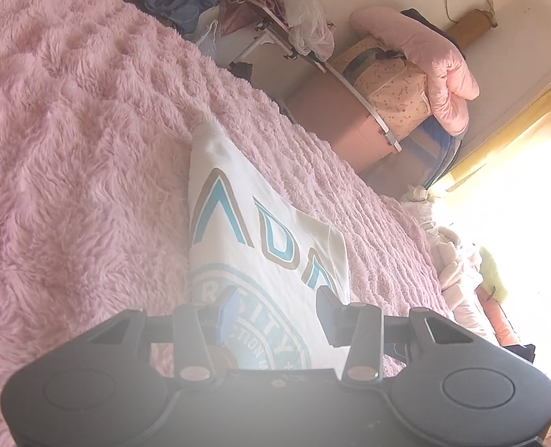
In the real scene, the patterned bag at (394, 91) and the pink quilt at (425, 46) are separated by 0.3 meters, point to point.
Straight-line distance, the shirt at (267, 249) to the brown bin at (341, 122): 1.2 meters.
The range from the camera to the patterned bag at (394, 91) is 1.2 meters.
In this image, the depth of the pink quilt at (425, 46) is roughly 1.0 meters.
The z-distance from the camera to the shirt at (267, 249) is 0.3 meters.
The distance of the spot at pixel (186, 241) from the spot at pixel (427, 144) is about 1.6 meters.
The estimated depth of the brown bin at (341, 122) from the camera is 1.3 meters.
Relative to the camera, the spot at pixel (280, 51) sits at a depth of 1.4 meters.
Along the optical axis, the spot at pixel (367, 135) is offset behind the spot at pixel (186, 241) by 1.1 meters.
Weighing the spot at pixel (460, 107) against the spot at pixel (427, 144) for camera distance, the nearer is the spot at pixel (460, 107).
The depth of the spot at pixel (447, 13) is 1.4 meters.
